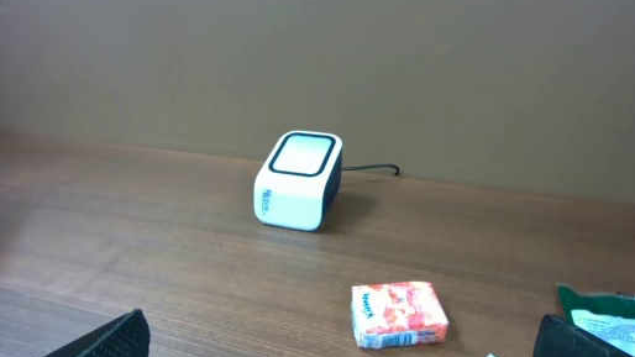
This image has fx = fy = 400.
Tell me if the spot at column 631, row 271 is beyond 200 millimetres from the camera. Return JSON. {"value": true}
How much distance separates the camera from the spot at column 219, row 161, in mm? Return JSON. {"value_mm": 705}
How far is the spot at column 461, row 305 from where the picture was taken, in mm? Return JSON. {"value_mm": 364}
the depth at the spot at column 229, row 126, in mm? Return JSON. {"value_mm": 707}
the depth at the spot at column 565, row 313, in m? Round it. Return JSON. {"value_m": 0.35}
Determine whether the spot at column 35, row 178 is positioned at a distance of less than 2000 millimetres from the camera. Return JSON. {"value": true}
